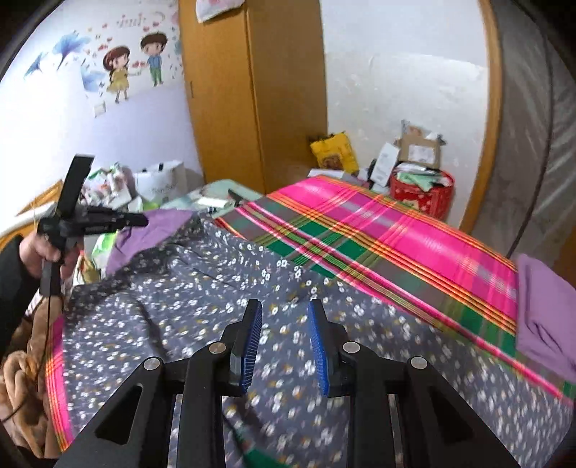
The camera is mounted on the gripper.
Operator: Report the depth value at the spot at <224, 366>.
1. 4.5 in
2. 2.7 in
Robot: 2
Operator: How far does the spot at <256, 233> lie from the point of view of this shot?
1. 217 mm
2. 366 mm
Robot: 2
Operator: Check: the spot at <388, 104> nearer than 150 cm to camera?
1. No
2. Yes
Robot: 2
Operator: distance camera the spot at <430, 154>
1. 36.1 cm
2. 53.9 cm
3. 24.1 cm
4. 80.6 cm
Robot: 4
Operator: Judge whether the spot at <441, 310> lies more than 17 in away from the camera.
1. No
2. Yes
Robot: 1
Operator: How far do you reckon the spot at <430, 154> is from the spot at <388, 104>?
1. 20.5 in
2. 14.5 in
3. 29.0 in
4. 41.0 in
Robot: 2
